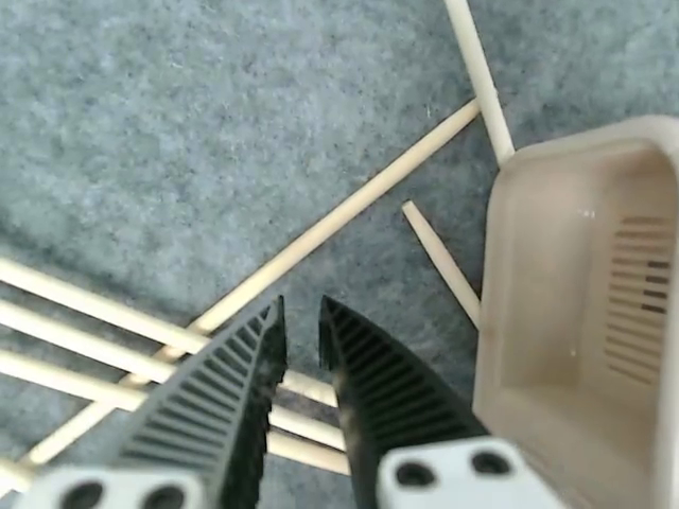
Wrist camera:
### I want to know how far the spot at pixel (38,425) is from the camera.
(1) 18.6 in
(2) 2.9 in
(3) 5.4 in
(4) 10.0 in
3

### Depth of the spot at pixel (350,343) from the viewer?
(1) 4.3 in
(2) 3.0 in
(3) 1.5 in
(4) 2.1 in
1

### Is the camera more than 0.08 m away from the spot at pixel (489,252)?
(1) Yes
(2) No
1

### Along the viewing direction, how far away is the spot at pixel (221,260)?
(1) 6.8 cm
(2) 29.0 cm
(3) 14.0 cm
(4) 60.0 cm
3

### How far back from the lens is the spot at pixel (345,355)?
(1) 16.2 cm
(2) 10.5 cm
2

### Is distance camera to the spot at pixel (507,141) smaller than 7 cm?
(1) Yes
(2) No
2

